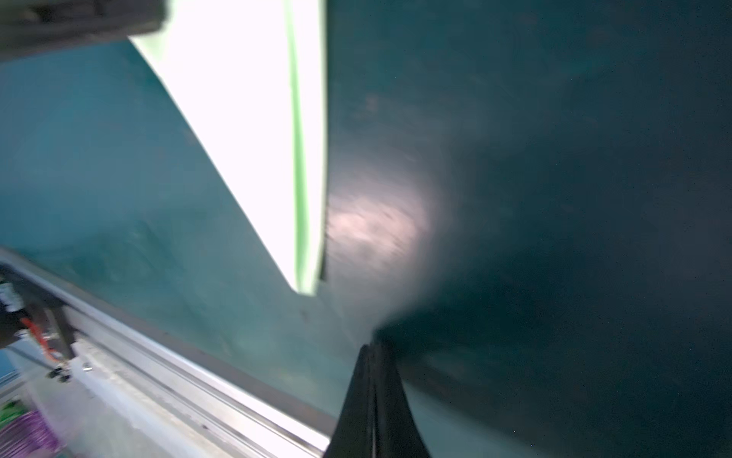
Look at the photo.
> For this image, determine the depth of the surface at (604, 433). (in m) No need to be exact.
The depth is 0.07 m.
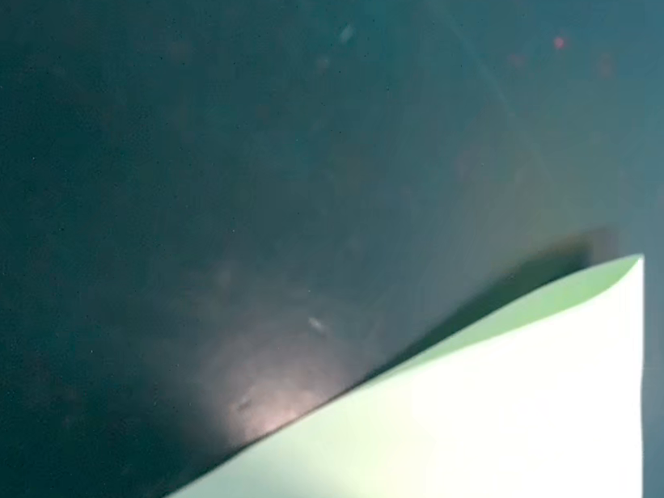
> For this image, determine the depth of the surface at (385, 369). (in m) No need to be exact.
The depth is 0.08 m.
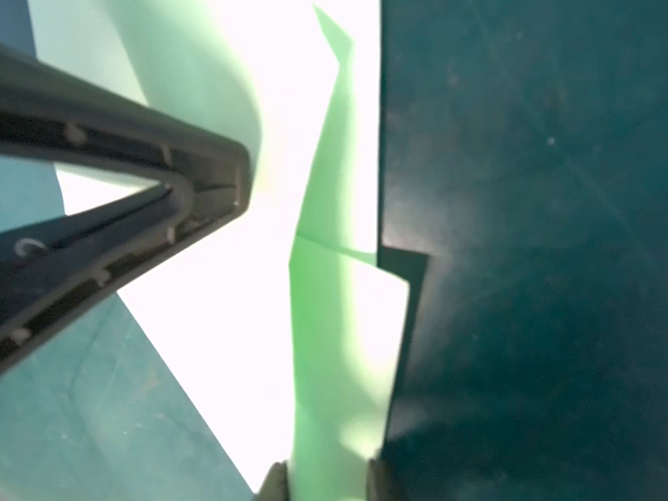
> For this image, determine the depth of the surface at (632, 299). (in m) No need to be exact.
The depth is 0.07 m.
